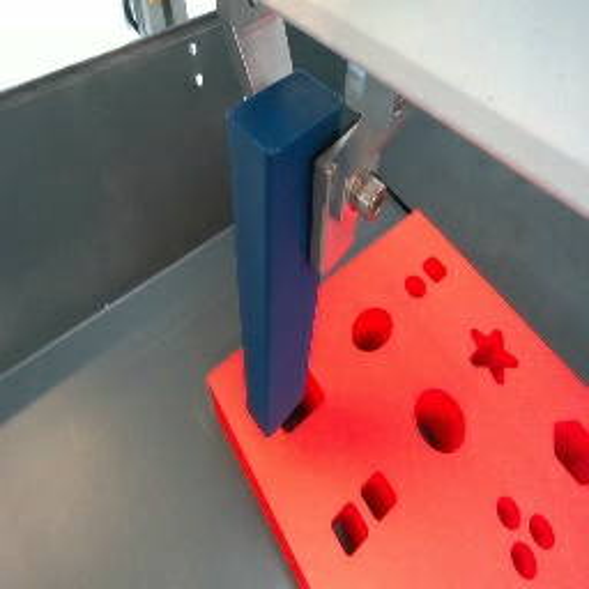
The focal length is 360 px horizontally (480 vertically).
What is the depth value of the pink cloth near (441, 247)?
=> not visible
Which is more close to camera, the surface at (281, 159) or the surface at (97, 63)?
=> the surface at (281, 159)
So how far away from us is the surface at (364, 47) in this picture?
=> 7.9 cm
